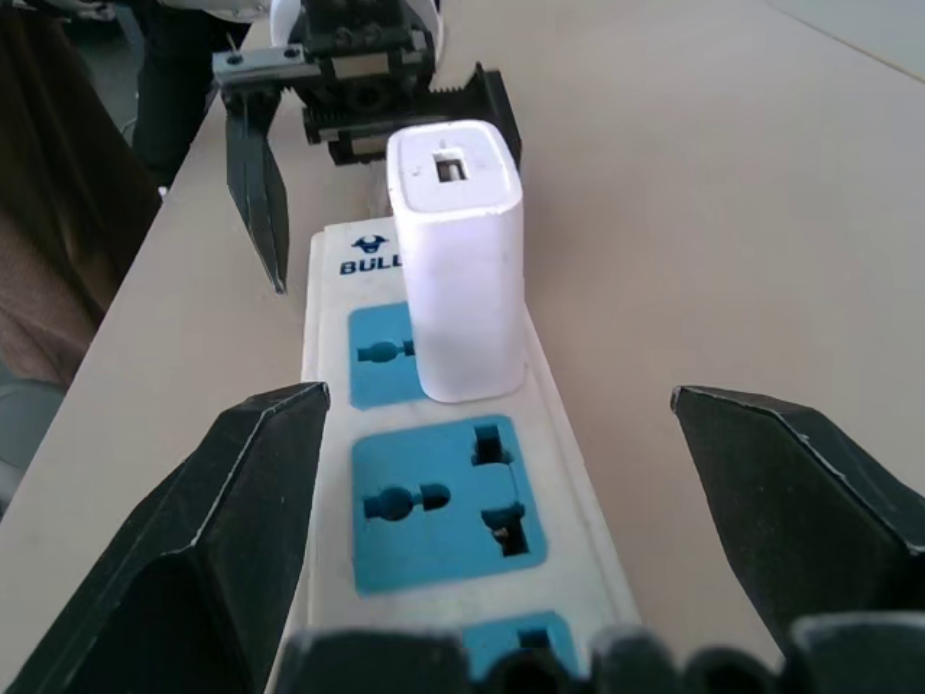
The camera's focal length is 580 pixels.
Edge to edge, the white charger spans two centimetres.
The real-world length of the white charger comes to approximately six centimetres.
